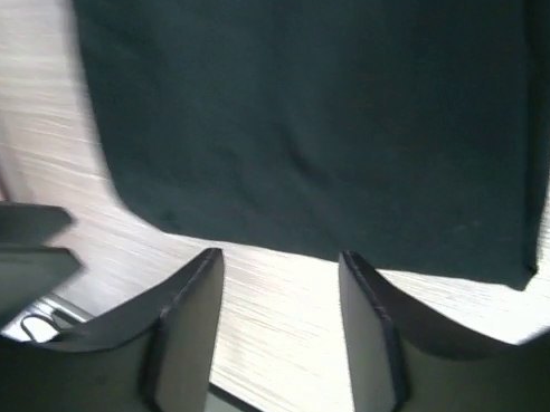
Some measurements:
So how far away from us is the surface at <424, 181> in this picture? Roughly 8.1 in.
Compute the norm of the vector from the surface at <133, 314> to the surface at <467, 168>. The distance is about 6.2 in.
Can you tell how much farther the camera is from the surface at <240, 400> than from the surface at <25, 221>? The surface at <240, 400> sits 8.3 in further back.
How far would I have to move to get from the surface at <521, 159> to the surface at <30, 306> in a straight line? My estimate is 8.6 in.
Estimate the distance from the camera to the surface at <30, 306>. The depth is 7.6 in.
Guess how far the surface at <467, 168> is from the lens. 7.5 in from the camera.
